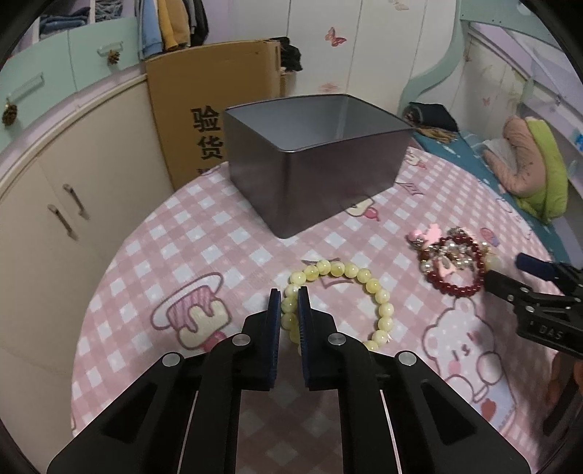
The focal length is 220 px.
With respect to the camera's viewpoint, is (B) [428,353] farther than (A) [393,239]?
No

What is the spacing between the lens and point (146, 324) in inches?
4.44

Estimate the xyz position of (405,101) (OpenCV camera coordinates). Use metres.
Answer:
(0.766, -0.923, 1.112)

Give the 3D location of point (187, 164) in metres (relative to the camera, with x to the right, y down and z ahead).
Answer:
(-0.410, -0.321, 0.823)

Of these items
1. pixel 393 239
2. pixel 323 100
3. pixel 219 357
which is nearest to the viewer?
pixel 219 357

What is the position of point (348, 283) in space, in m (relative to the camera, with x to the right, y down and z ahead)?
(0.039, 0.026, 0.139)

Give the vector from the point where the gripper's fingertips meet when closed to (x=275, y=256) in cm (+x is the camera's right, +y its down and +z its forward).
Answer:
(-0.8, -2.6, 2.0)

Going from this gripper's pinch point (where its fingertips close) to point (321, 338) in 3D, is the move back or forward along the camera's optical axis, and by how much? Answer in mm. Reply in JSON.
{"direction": "back", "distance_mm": 49}

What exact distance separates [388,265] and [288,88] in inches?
55.24

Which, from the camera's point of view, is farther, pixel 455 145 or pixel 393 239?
pixel 455 145

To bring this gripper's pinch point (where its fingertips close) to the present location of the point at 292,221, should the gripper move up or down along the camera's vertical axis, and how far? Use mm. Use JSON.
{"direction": "up", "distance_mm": 49}

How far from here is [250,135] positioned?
124 millimetres

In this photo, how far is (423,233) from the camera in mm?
155

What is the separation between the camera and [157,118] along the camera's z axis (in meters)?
0.65

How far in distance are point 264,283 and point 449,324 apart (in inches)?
5.23

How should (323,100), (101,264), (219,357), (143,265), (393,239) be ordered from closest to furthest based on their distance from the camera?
(219,357) → (143,265) → (393,239) → (323,100) → (101,264)

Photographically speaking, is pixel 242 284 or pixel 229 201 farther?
pixel 229 201

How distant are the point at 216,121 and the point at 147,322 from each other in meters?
0.75

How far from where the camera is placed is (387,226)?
173mm

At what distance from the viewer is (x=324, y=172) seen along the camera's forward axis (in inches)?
5.38

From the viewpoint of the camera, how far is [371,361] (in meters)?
0.07

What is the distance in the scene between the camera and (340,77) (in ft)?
3.55

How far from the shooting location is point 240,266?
0.14 metres

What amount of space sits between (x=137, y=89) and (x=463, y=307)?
944 mm

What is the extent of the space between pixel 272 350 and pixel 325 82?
1.48 metres

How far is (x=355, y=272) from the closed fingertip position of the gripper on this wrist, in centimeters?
4.8

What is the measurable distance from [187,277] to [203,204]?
2.77 inches
